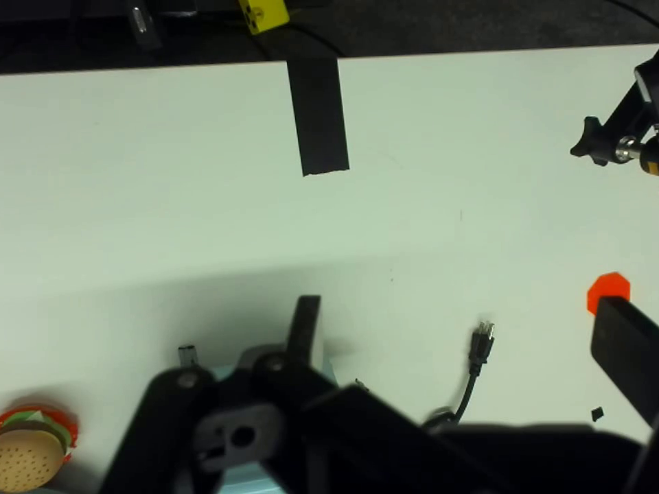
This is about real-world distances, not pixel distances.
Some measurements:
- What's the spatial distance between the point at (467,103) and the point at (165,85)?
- 12.2 inches.
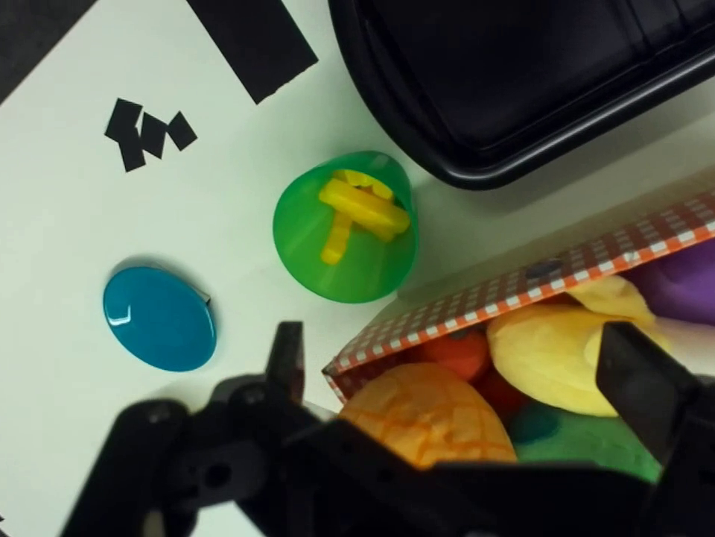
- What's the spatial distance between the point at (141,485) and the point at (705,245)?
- 10.7 inches.
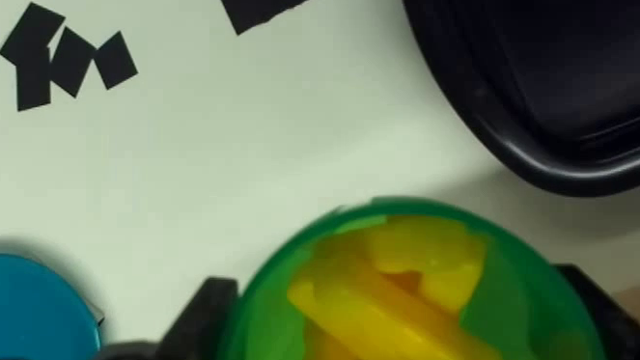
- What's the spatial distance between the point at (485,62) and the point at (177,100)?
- 5.2 inches.
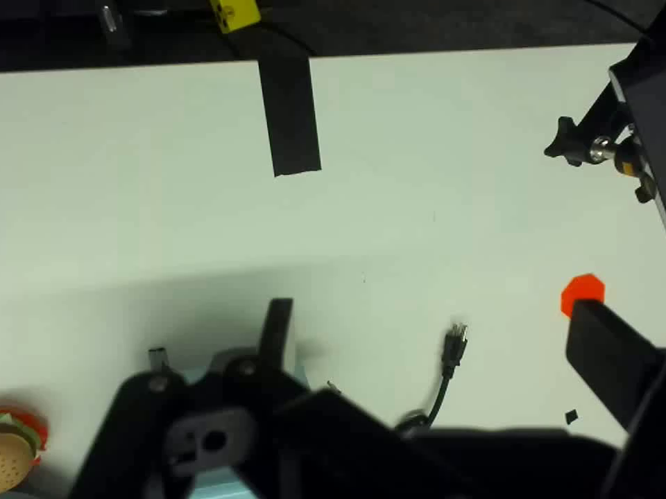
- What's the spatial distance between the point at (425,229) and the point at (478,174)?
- 3.5 inches.
